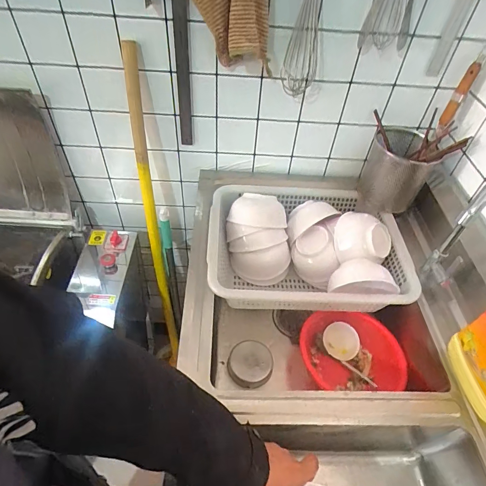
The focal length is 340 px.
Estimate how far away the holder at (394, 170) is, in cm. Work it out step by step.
Opposite edges: (396, 126), (396, 214)
Real size: about 22.1 cm
Size in pixels = 214 - 126 = 88 px
Depth = focal length * real size / size in pixels = 340 * 22.1 / 88 = 85.4 cm
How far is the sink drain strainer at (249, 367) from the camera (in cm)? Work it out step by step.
Opposite edges: (249, 339), (249, 389)
Real size: about 10.9 cm
Size in pixels = 389 - 339 = 50 px
Depth = focal length * real size / size in pixels = 340 * 10.9 / 50 = 74.1 cm
